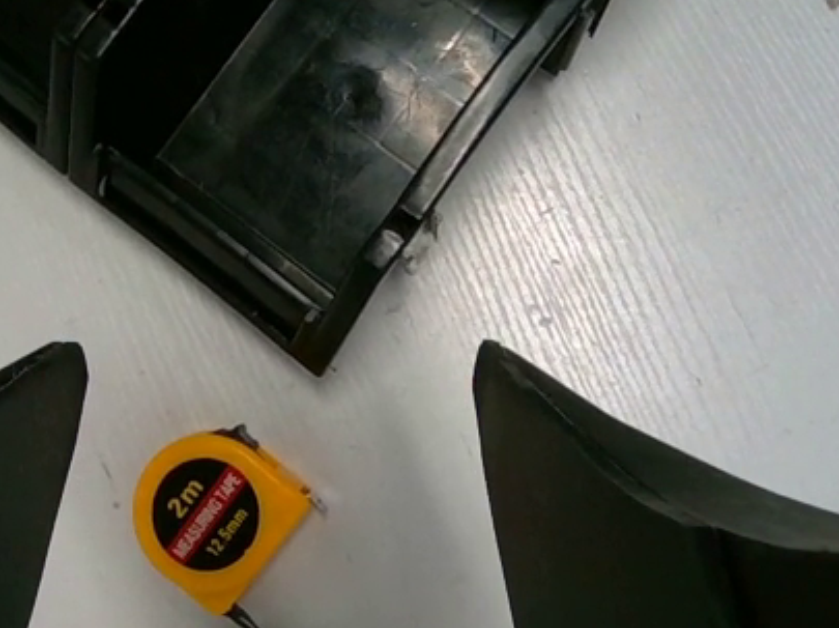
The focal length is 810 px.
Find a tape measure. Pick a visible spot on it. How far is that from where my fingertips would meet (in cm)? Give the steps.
Where the fingertips would meet: at (276, 366), depth: about 14.9 cm
Tape measure: at (224, 519), depth: about 28.8 cm
Ahead = object depth - fingertip depth = 28.8 - 14.9 = 13.9 cm
Right of the fingertips: about -2.4 cm
Down from the fingertips: about 7.0 cm
Straight-line distance = sqrt(ahead^2 + right^2 + down^2) = sqrt(13.9^2 + (-2.4)^2 + 7.0^2) = 15.7 cm
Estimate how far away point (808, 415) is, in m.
0.281
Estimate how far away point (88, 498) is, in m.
0.318
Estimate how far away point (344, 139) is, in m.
0.315
